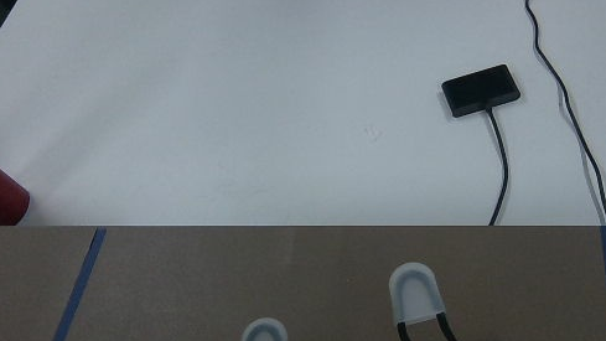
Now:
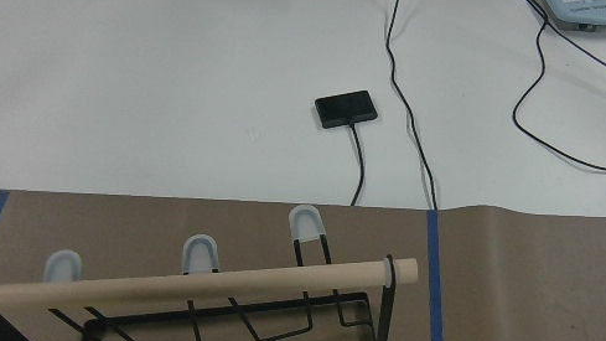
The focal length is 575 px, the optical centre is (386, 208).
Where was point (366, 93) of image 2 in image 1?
[504, 68]
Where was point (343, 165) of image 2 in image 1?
[482, 162]
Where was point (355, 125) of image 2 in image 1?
[492, 110]
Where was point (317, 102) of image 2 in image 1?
[445, 85]
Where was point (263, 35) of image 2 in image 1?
[378, 12]
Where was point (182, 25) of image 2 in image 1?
[290, 13]
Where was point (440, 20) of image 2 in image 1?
out of view
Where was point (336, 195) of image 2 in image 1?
[474, 202]
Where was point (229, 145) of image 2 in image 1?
[345, 148]
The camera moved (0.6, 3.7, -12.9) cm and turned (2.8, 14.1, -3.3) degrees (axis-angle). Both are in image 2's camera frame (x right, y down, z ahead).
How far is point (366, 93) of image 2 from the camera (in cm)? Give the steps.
Match in image 1: (504, 68)
Lens distortion: small
Corrected for the turn = (504, 68) rotated by (-2.8, -14.1, 3.3) degrees = (367, 103)
Disparity in y = 103 − 93 = 10 px
Pixels from centre = 103 − 208 = -105 px
Depth = (focal length × move down − pixels from centre × move ahead) / disparity = (575 × 3.7 − (-105) × (-12.9)) / 10 = (2127.5 − 1354.5) / 10 = 773 / 10 = 77.3 cm
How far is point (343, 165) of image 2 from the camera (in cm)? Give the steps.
Match in image 1: (482, 162)
Lens distortion: small
Corrected for the turn = (482, 162) rotated by (-2.8, -14.1, 3.3) degrees = (341, 192)
Disparity in y = 192 − 165 = 27 px
Pixels from centre = 192 − 208 = -16 px
Depth = (focal length × move down − pixels from centre × move ahead) / disparity = (575 × 3.7 − (-16) × (-12.9)) / 27 = (2127.5 − 206.4) / 27 = 1921.1 / 27 = 71.2 cm
